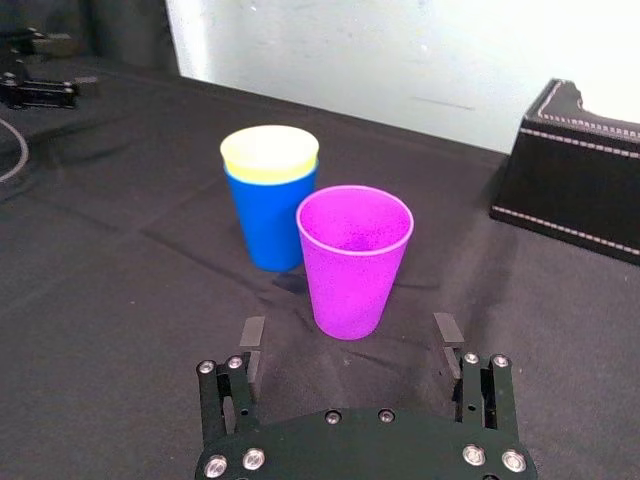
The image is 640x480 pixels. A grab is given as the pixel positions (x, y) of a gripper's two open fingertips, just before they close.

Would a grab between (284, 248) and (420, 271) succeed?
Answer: Yes

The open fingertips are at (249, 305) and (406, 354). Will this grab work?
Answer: No

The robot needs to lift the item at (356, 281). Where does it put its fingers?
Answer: [[280, 251], [424, 262]]

